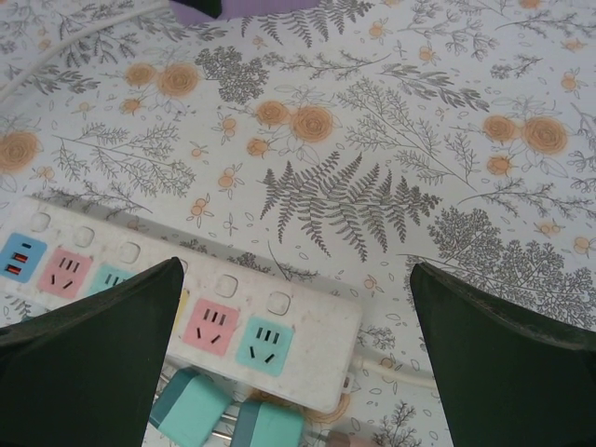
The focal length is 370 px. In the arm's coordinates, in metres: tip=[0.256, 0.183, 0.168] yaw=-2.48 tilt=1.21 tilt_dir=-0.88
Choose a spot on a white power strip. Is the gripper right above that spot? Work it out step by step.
White power strip: pixel (279, 317)
Where the gripper would land: (308, 306)
Gap right in the image ≈ -0.021 m
Gap up in the image ≈ -0.008 m
Image right, in the arm's axes = (cos(yaw), sin(yaw)) = (cos(-2.48), sin(-2.48)) = (-0.789, -0.614)
Image up, in the arm's axes = (-sin(yaw), cos(yaw)) = (0.614, -0.789)
Move = gap right × image right + gap up × image up = -0.021 × (-0.789, -0.614) + (-0.008) × (0.614, -0.789) = (0.012, 0.019) m
Goal = tip + move = (0.256, 0.183) + (0.012, 0.019) = (0.268, 0.202) m
Distance to move = √(0.012² + 0.019²) = 0.022 m
Lined up (within 0.02 m)? 0.022 ≥ 0.02, so no
